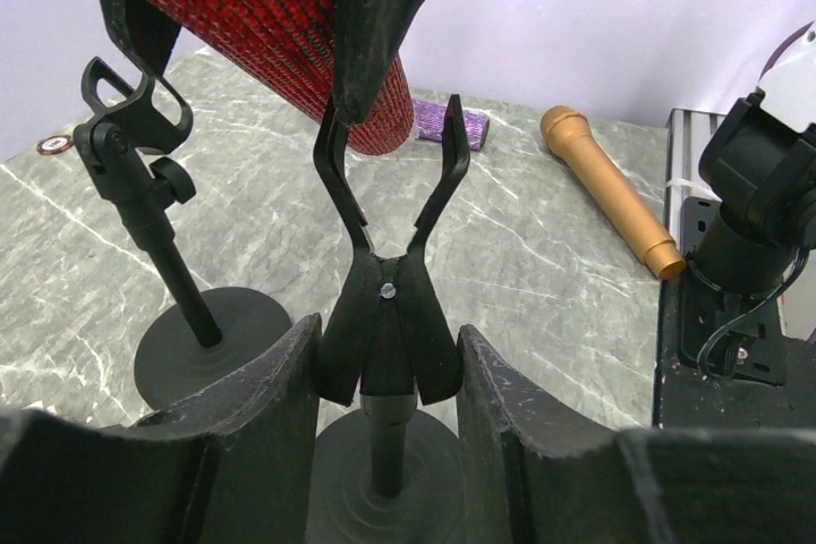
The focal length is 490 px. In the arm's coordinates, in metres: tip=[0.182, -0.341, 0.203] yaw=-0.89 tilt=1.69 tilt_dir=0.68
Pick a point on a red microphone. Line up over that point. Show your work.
Red microphone: at (273, 34)
Spot straight below the gripper: (394, 332)
Gap right in the image ≈ -0.018 m
Gap up in the image ≈ 0.002 m
Image right, in the arm's axes = (cos(yaw), sin(yaw)) = (cos(-0.89), sin(-0.89)) = (0.629, -0.777)
Image up, in the arm's axes = (-sin(yaw), cos(yaw)) = (0.777, 0.629)
Move = gap right * image right + gap up * image up = -0.018 * (0.629, -0.777) + 0.002 * (0.777, 0.629) = (-0.010, 0.015) m
Target = tip + move = (0.182, -0.341) + (-0.010, 0.015) = (0.172, -0.326) m
Distance to move = sqrt((-0.010)^2 + 0.015^2) = 0.018 m
Lined up before the move (within 0.02 m)? 0.018 < 0.02, so yes
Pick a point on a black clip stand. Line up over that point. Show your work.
Black clip stand: at (223, 323)
Spot straight below the gripper: (394, 332)
Gap right in the image ≈ -0.145 m
Gap up in the image ≈ 0.143 m
Image right, in the arm's axes = (cos(yaw), sin(yaw)) = (cos(-0.89), sin(-0.89)) = (0.629, -0.777)
Image up, in the arm's axes = (-sin(yaw), cos(yaw)) = (0.777, 0.629)
Move = gap right * image right + gap up * image up = -0.145 * (0.629, -0.777) + 0.143 * (0.777, 0.629) = (0.020, 0.203) m
Target = tip + move = (0.182, -0.341) + (0.020, 0.203) = (0.202, -0.138) m
Distance to move = sqrt(0.020^2 + 0.203^2) = 0.204 m
Lined up before the move (within 0.02 m)? 0.204 >= 0.02, so no
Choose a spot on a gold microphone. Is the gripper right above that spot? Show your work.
Gold microphone: at (564, 125)
Spot straight below the gripper: (394, 332)
Gap right in the image ≈ 0.155 m
Gap up in the image ≈ 0.383 m
Image right, in the arm's axes = (cos(yaw), sin(yaw)) = (cos(-0.89), sin(-0.89)) = (0.629, -0.777)
Image up, in the arm's axes = (-sin(yaw), cos(yaw)) = (0.777, 0.629)
Move = gap right * image right + gap up * image up = 0.155 * (0.629, -0.777) + 0.383 * (0.777, 0.629) = (0.395, 0.120) m
Target = tip + move = (0.182, -0.341) + (0.395, 0.120) = (0.577, -0.221) m
Distance to move = sqrt(0.395^2 + 0.120^2) = 0.413 m
Lined up (within 0.02 m)? 0.413 >= 0.02, so no
